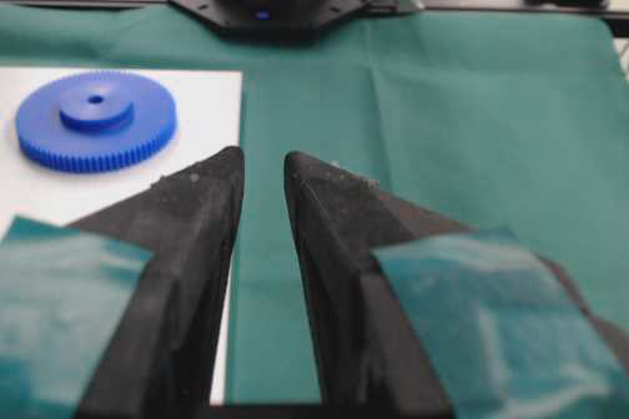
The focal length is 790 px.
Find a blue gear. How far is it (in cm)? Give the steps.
Pixel: (100, 121)
Opposite edges: (18, 132), (175, 112)
Size in pixels = √((175 - 18)² + (132 - 112)²) = 158 px
Actual size ≈ 11.1 cm
Distance = focal length × actual size / size in pixels = 790 × 11.1 / 158 = 55.5 cm
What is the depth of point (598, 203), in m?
0.519
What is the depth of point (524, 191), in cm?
53.0
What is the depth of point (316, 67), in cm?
65.9
